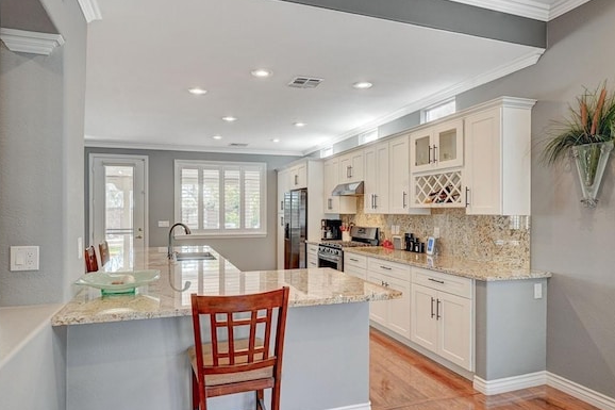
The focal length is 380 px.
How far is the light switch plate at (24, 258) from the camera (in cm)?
186.1
